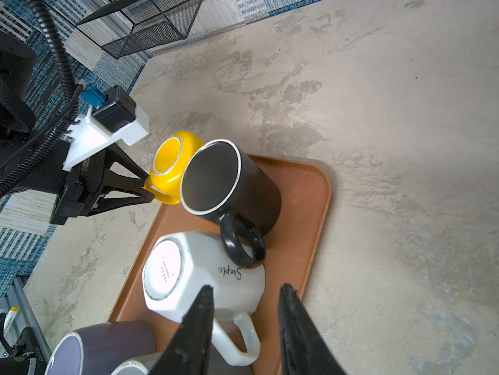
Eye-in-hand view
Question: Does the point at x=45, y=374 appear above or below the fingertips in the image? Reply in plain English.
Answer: In the image, the point at x=45, y=374 is below the fingertips.

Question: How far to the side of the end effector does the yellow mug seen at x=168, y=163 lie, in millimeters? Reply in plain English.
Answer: With respect to the gripper tips, the lateral displacement of the yellow mug seen at x=168, y=163 is 91mm left.

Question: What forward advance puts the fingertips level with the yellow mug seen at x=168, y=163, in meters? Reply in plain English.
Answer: Along where the gripper points, the separation between its tips and the yellow mug seen at x=168, y=163 is 0.187m.

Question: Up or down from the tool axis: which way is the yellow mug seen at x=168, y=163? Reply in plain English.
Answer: To aim directly at the yellow mug seen at x=168, y=163, the end effector must shift, in its own frame, down.

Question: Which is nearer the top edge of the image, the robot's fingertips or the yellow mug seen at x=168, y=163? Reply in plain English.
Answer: The yellow mug seen at x=168, y=163 is nearer the top of the image than the robot's fingertips.

